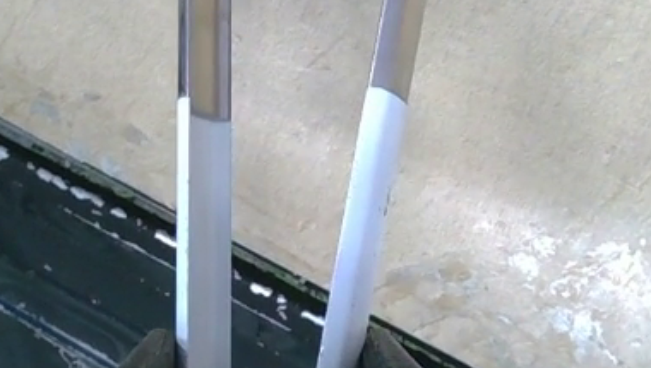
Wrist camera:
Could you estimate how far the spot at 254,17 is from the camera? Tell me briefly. Looks like 227 mm.
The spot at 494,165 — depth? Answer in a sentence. The spot at 494,165 sits about 217 mm away.
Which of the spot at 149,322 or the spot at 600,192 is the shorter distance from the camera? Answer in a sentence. The spot at 600,192 is nearer the lens.
